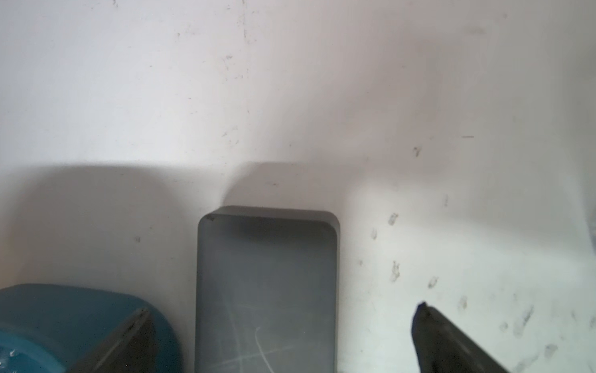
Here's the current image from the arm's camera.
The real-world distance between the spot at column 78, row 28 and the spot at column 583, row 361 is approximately thirty-two centimetres.
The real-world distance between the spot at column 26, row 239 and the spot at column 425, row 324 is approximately twenty-four centimetres.
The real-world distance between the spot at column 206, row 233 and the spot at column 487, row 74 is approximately fifteen centimetres.
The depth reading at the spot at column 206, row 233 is thirteen centimetres.
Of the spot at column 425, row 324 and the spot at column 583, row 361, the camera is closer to the spot at column 425, row 324.
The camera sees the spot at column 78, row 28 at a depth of sixteen centimetres.
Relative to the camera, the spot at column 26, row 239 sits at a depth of seventeen centimetres.
